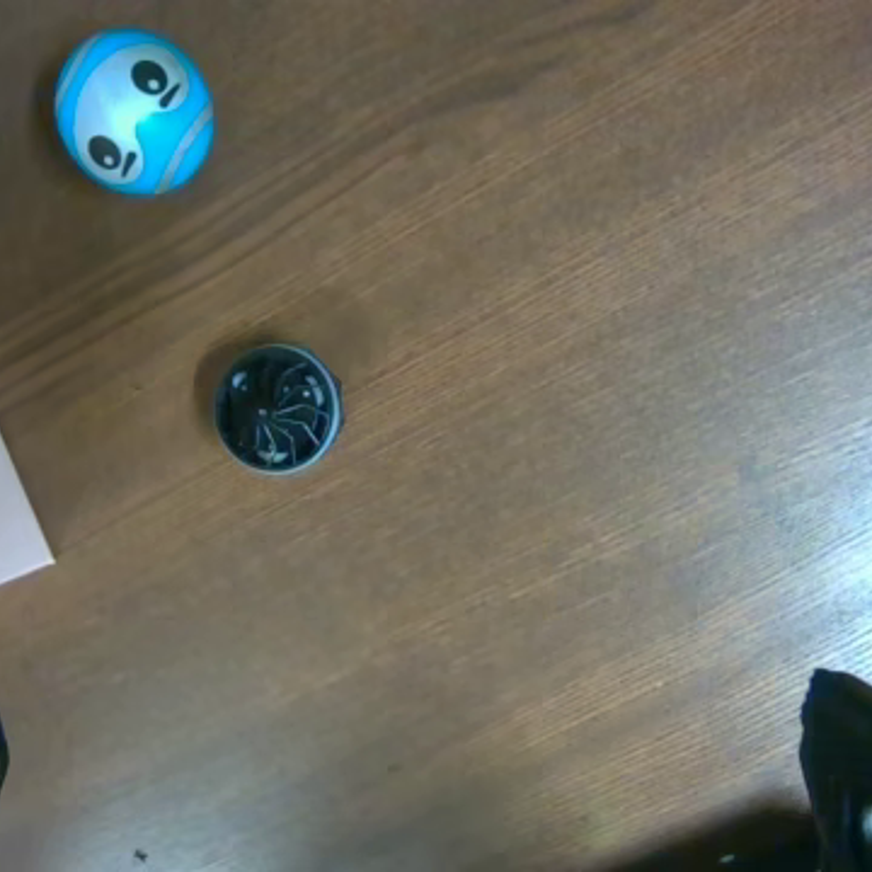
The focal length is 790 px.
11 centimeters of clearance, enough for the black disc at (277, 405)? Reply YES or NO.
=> YES
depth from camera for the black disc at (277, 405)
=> 31.7 centimeters
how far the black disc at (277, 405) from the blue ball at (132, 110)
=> 12.1 centimeters
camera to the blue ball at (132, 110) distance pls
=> 28.3 centimeters
